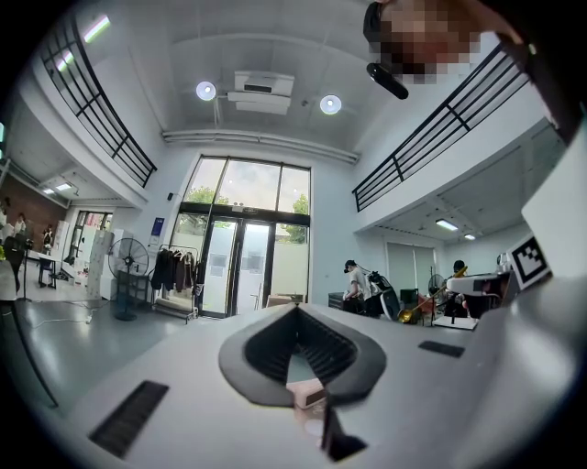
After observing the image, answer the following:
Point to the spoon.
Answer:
(404, 315)

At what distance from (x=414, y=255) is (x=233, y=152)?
6803 millimetres

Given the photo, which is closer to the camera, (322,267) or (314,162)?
(322,267)

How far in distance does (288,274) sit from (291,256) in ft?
1.389

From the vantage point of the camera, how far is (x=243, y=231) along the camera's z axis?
3.247 m

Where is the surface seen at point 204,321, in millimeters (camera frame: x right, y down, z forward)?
(-1863, 1814, 2350)

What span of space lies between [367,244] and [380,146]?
2612 mm

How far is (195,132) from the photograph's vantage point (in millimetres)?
2916

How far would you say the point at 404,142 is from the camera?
198.8cm

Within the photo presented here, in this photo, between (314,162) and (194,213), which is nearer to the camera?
(194,213)

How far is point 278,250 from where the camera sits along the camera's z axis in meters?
3.302

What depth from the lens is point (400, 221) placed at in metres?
3.127

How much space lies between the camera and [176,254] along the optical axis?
2.406m

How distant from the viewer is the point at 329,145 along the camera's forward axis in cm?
393.7

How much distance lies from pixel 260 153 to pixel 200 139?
1.904 meters

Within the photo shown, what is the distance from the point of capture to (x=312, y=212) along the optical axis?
349.1 cm

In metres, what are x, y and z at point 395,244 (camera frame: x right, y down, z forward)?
(3.255, 0.278, 3.810)
